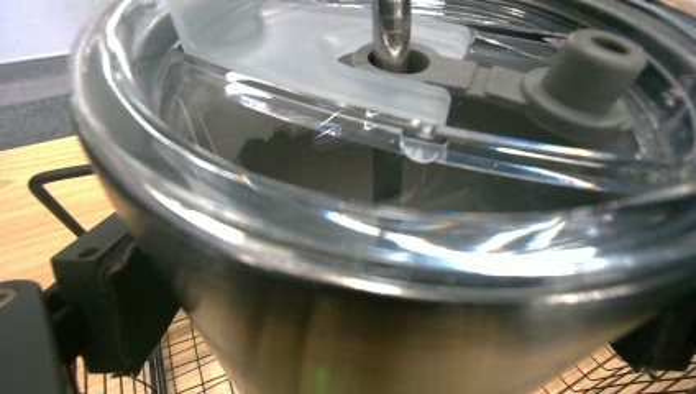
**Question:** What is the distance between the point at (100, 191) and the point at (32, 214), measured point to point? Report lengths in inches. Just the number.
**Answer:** 1.7

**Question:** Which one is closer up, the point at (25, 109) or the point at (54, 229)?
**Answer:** point at (54, 229)

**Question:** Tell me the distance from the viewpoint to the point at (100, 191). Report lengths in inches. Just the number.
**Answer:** 10.5

